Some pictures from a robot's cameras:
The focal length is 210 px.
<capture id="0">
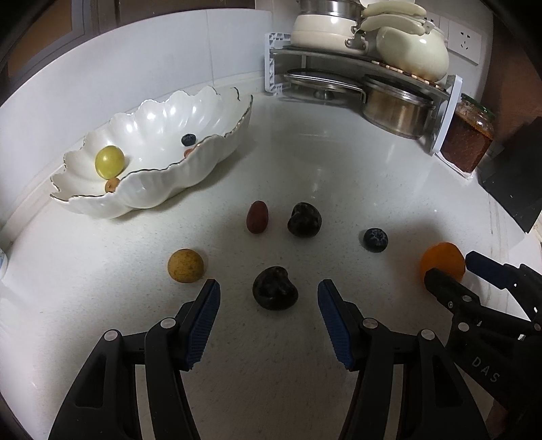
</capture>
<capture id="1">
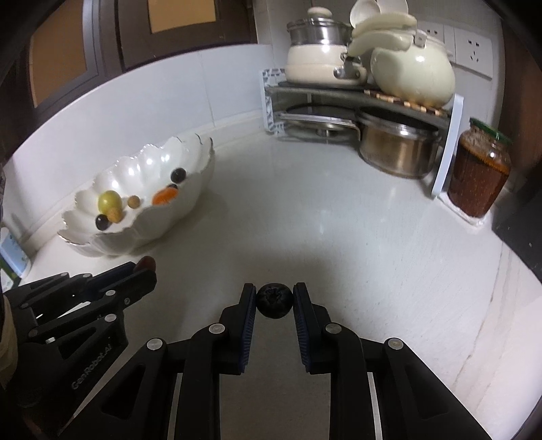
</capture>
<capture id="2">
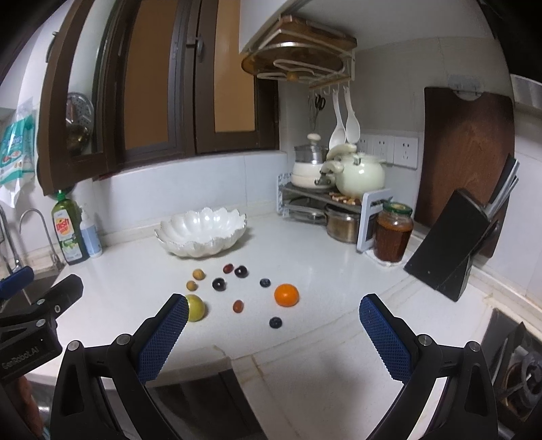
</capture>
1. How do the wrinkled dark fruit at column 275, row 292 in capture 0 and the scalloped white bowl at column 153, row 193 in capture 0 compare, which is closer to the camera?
The wrinkled dark fruit.
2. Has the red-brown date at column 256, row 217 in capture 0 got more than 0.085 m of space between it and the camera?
Yes.
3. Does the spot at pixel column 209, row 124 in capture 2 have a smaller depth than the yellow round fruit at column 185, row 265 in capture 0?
No.
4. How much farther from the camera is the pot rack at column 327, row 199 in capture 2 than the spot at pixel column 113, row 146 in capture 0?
0.378 m.
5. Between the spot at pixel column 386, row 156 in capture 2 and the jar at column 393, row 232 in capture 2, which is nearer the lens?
The jar at column 393, row 232 in capture 2.
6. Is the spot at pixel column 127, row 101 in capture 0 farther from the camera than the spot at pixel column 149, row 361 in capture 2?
Yes.
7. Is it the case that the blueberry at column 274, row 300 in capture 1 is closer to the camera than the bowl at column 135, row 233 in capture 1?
Yes.
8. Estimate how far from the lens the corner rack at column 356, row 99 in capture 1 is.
Roughly 0.257 m.
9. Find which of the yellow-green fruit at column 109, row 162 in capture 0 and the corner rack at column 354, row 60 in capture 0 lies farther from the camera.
The corner rack.
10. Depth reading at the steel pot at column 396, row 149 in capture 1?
Roughly 0.272 m.
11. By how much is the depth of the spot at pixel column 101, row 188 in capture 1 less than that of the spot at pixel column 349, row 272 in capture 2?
0.175 m.
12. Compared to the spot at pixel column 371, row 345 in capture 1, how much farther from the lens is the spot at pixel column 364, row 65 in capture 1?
Roughly 0.205 m.
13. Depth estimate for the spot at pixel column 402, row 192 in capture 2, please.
Roughly 0.544 m.
